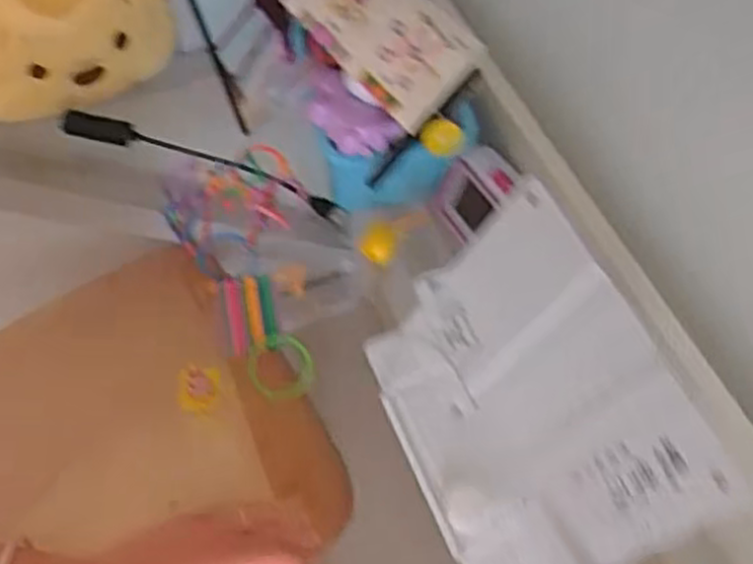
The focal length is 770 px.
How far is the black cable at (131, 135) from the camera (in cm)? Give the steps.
Edges: (61, 117), (336, 210)
Physical span: about 25.2 cm
Apparent span = sqrt((336 - 61)^2 + (210 - 117)^2) = 290 px
Depth = focal length * physical span / apparent span = 770 * 25.2 / 290 = 66.9 cm
